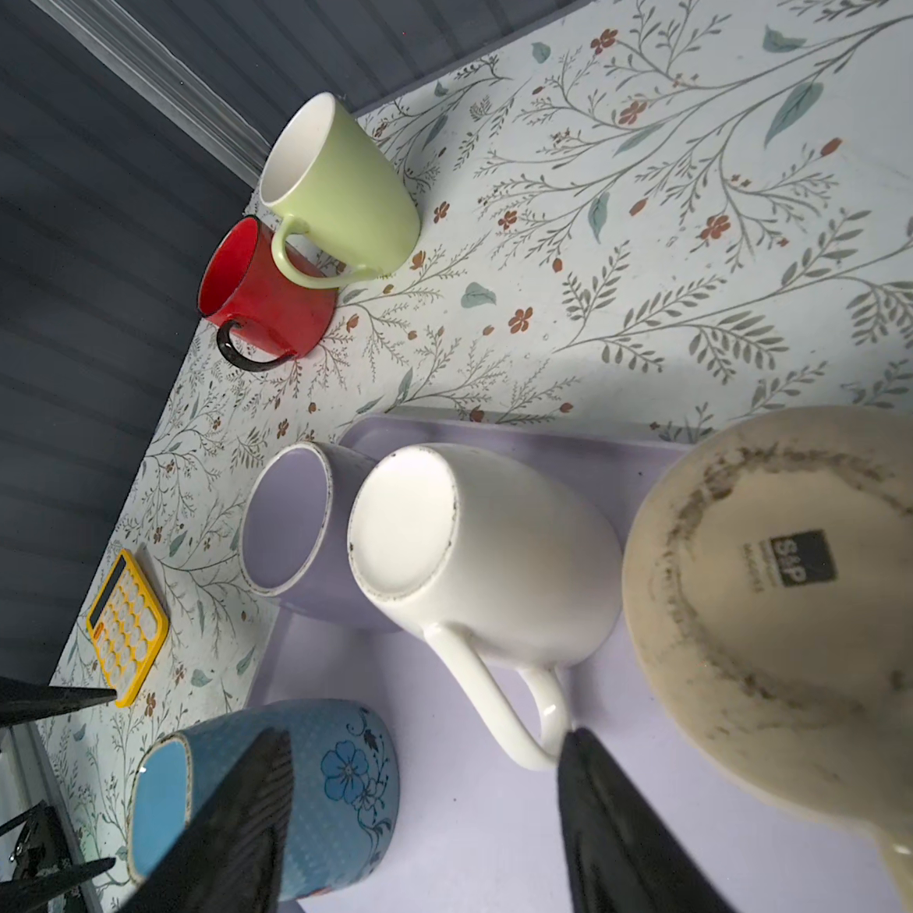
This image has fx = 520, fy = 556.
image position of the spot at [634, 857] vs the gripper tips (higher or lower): Lower.
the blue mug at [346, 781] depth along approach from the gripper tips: 9 centimetres.
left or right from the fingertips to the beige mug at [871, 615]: Right.
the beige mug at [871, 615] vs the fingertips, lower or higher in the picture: Higher.
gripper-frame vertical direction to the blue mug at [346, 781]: Down.
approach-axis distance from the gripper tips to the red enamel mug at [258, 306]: 36 centimetres.
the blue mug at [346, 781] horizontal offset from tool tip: 4 centimetres left.
